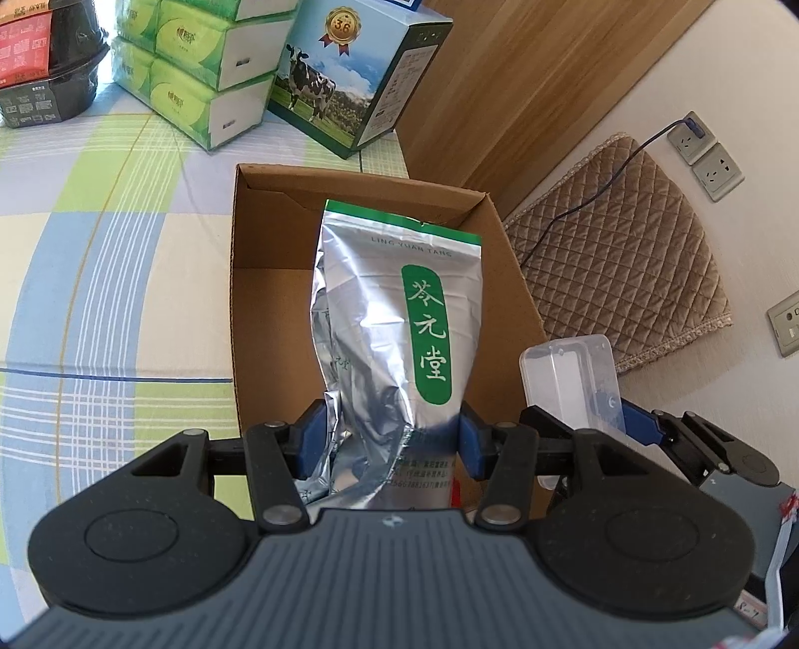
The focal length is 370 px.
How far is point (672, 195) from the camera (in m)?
0.494
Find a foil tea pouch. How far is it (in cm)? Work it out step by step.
Position in the image: (398, 285)
Endpoints: (318, 358), (471, 369)
Size in pixels = sqrt((471 - 318)^2 + (369 - 358)^2) = 153 px
True size: about 5.9 cm
Depth = focal length * true size / size in pixels = 370 * 5.9 / 153 = 14.3 cm
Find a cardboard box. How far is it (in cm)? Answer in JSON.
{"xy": [353, 64], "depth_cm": 33.9}
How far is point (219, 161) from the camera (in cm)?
37.0
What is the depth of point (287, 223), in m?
0.285
